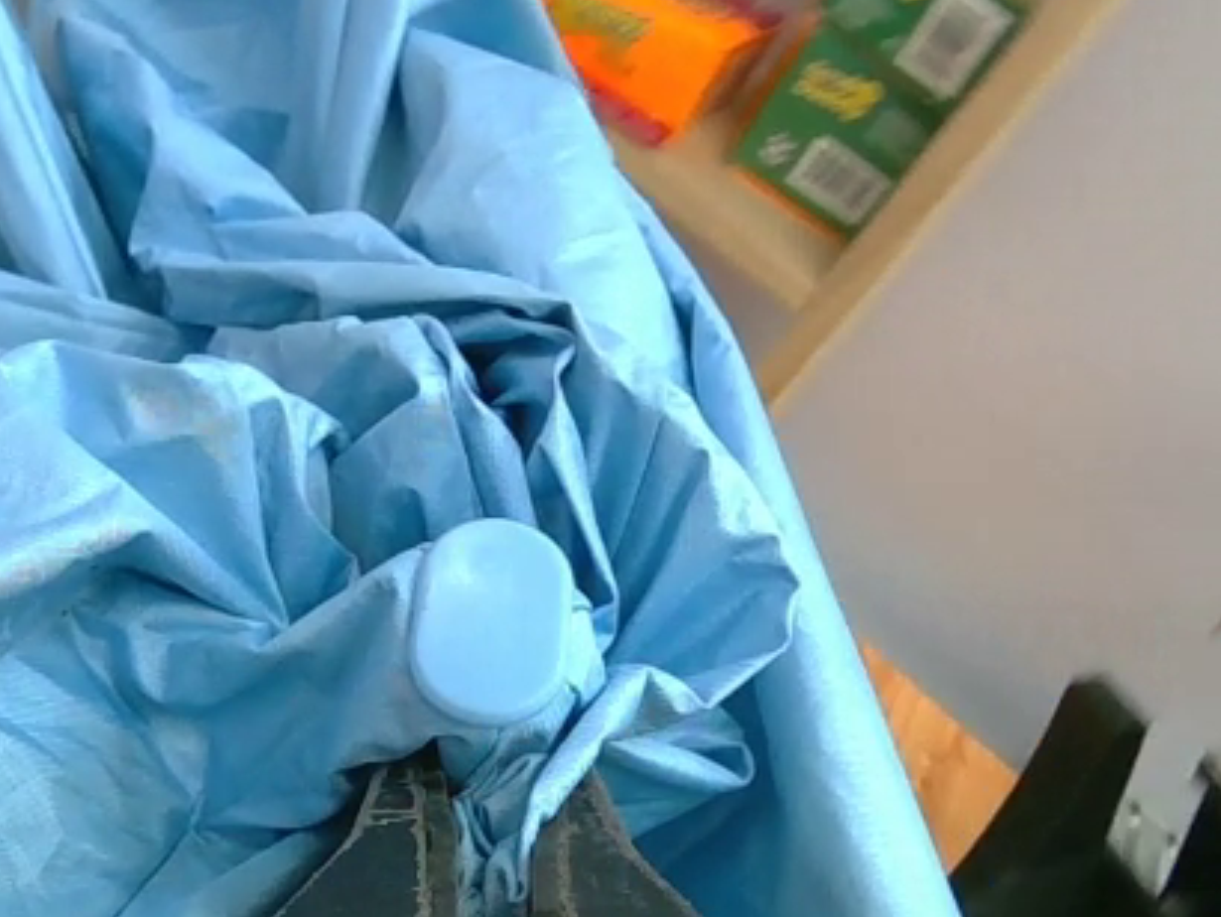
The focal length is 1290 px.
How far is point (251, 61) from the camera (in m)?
0.18
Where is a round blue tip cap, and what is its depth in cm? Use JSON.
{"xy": [492, 602], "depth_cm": 12.3}
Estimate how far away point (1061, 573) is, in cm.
77.0
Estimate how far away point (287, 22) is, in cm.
17.9
